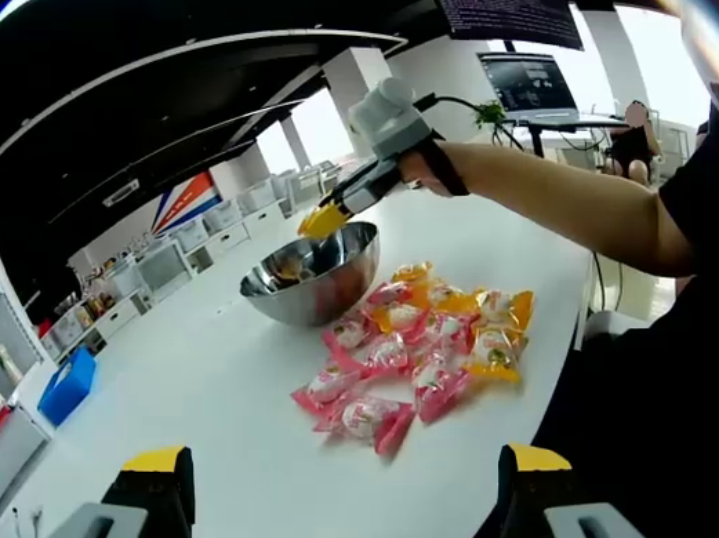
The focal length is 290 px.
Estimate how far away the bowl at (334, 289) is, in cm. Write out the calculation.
Physical size ≈ 16.2 cm
Opposite edges: (257, 309), (380, 247)
Size in the image = sqrt((380 - 257)^2 + (309 - 247)^2) = 138 px
Distance from the camera = focal length * physical size / size in the image = 290 * 16.2 / 138 = 34.0 cm
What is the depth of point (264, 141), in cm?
561.3
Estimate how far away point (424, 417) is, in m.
0.210
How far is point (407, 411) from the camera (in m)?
0.218
